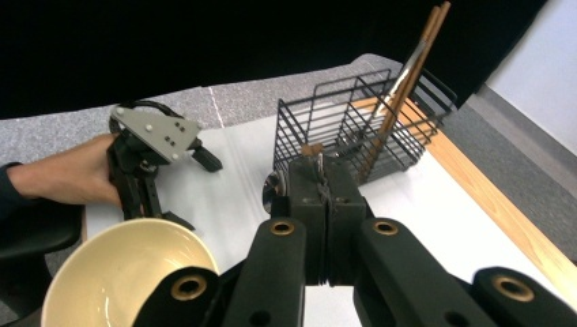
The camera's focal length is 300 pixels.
<question>The surface at [46, 53] is how far from the camera?</question>
<answer>87.9cm</answer>
<question>Estimate how far the surface at [260, 173] lies from the surface at [46, 53] in the physical scene.</question>
<answer>88.7cm</answer>
<question>What's the camera's distance to the surface at [82, 211]?</question>
<answer>37.2cm</answer>
<question>Answer this for the image: the surface at [66, 166] closer to the camera than the surface at [344, 226]? Answer yes or no.</question>
<answer>No</answer>
<question>How much distance separates the camera from the surface at [241, 17]?</question>
<answer>104.9cm</answer>
<question>If you measured from the camera, how much farther would the surface at [98, 117] be than the surface at [260, 173]?</question>
<answer>88.9cm</answer>
<question>distance the surface at [82, 211] and the surface at [66, 166]</question>
<answer>8.6cm</answer>
<question>How far from the surface at [344, 226] is the surface at [241, 17]?</question>
<answer>112.2cm</answer>
